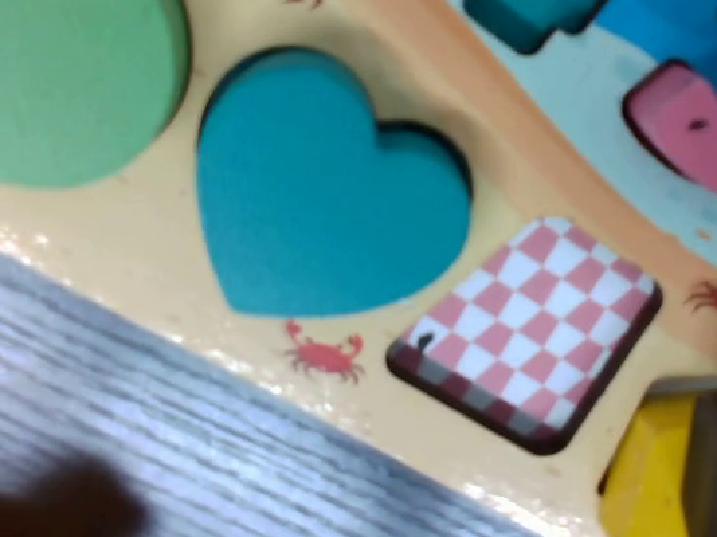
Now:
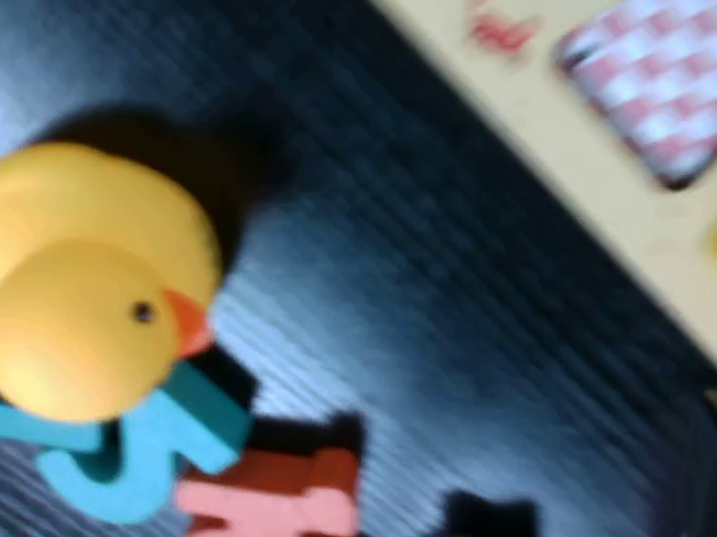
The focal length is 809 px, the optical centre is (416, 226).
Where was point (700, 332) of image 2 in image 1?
out of view
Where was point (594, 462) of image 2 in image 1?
out of view
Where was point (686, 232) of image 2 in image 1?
[579, 484]
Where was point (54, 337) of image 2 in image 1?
out of view
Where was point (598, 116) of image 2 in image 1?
[453, 400]
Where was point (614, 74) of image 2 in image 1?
[458, 354]
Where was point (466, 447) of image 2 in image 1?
out of view
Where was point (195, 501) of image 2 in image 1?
out of view
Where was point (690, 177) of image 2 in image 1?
[567, 431]
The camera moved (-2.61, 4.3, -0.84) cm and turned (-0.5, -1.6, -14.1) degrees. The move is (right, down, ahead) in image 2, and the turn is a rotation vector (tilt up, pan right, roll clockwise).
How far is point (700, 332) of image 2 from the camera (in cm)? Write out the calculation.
Match in image 1: out of view, so can't triangulate
Estimated depth ≈ 14.2 cm
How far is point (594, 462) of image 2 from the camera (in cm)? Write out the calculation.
Match in image 1: out of view, so can't triangulate
Estimated depth ≈ 16.1 cm
